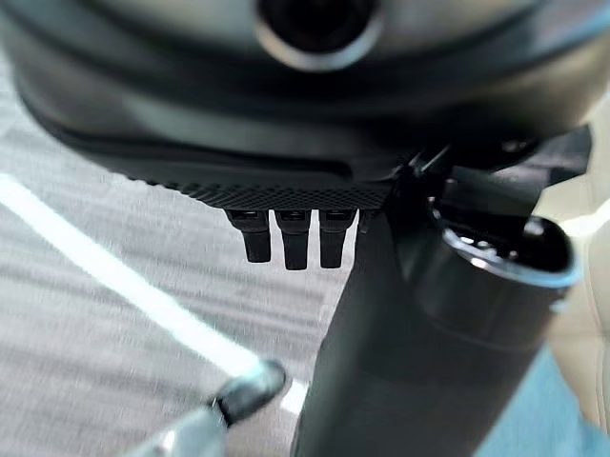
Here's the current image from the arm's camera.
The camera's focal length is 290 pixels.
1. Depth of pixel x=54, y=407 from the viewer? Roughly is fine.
51 centimetres
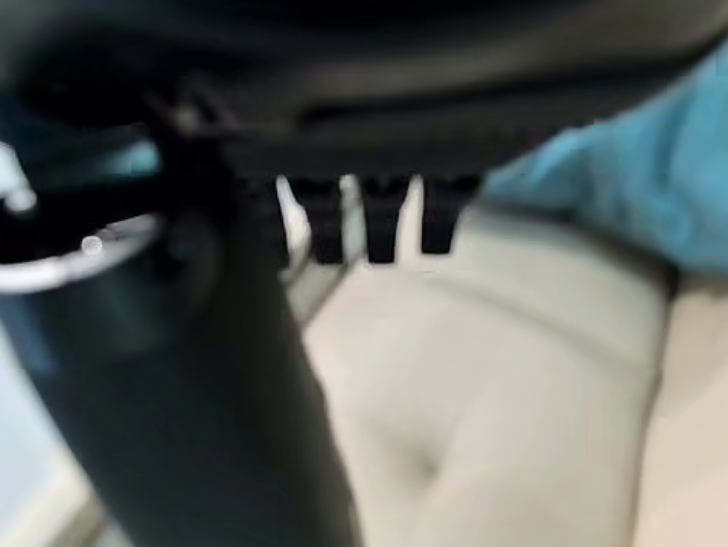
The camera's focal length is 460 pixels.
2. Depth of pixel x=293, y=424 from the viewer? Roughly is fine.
9 centimetres
